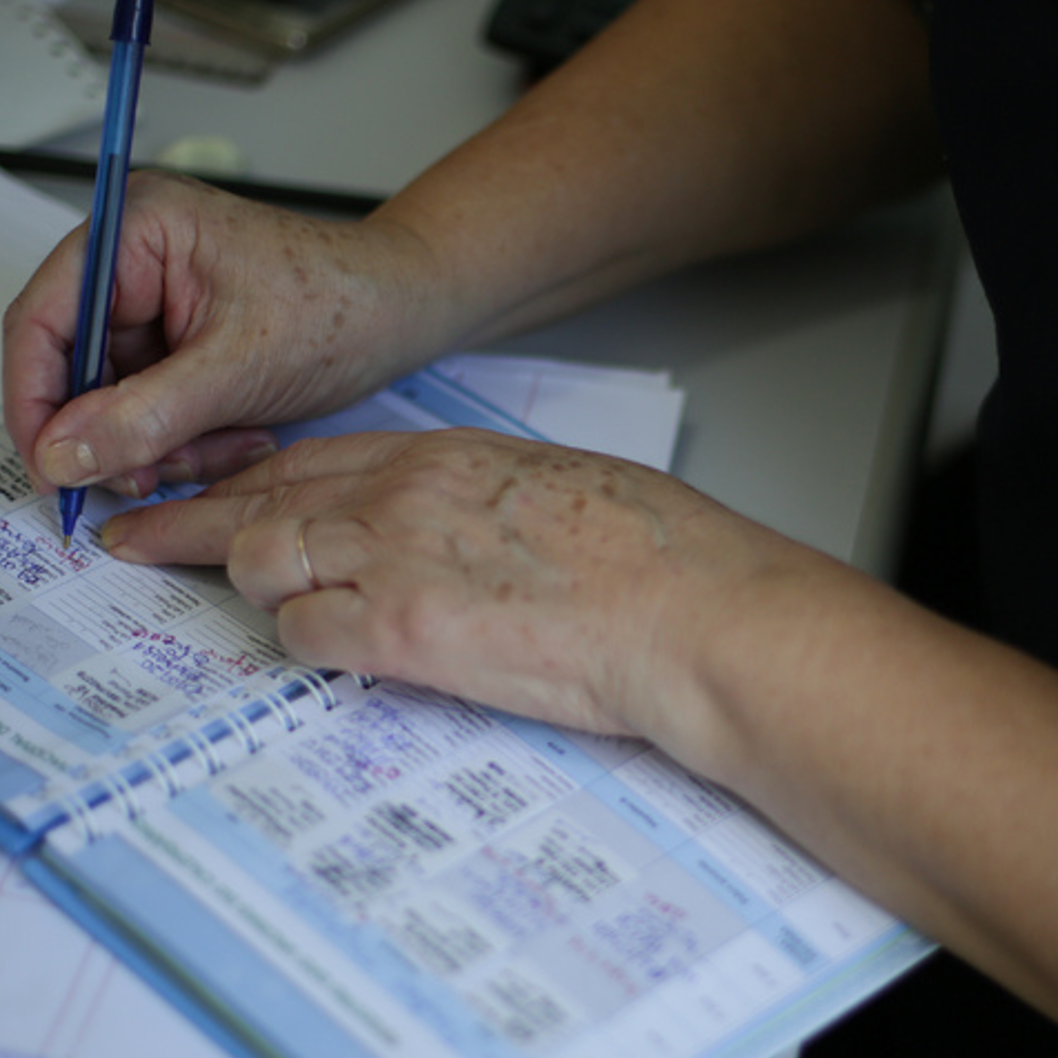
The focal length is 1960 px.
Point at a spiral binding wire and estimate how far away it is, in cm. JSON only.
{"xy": [198, 750], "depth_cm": 41.2}
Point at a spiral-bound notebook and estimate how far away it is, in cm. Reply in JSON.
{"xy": [307, 827], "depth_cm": 40.4}
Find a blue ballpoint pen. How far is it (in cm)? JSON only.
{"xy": [112, 176], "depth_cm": 46.2}
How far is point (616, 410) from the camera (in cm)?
53.1
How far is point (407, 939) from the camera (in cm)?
38.5
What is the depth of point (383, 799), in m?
0.415
